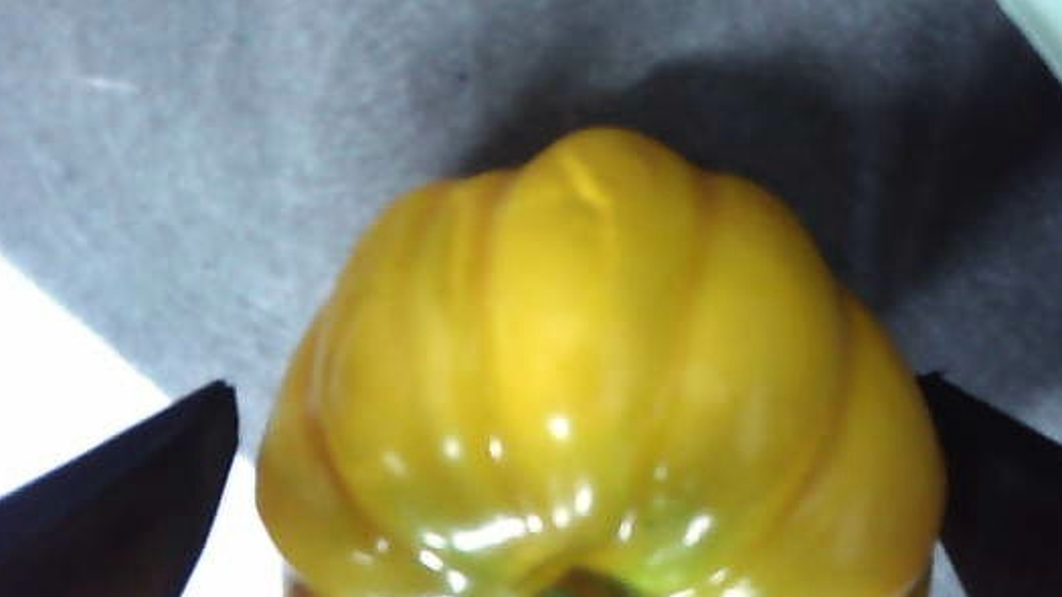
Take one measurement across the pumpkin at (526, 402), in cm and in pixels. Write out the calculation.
Physical span ≈ 7.1 cm
Edges: (278, 402), (921, 402)
Span in pixels = 921 − 278 = 643 px
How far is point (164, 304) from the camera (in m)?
0.157
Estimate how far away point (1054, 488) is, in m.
0.090
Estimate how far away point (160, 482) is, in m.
0.103
